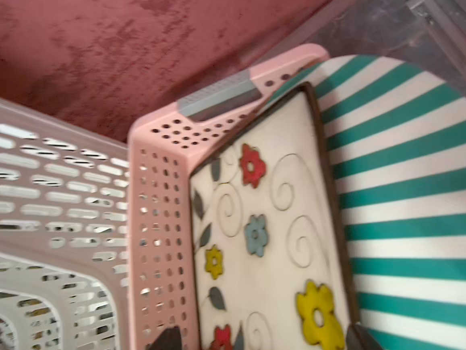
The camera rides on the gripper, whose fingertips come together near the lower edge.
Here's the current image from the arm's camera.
Prompt: For the square flowered plate seen at (x=276, y=295), what's the left/right correction for the gripper?
Response: Approximately 1.2 cm right.

Prompt: Compute the depth of the square flowered plate seen at (x=276, y=295) in camera coordinates.
Response: Maybe 22.0 cm.

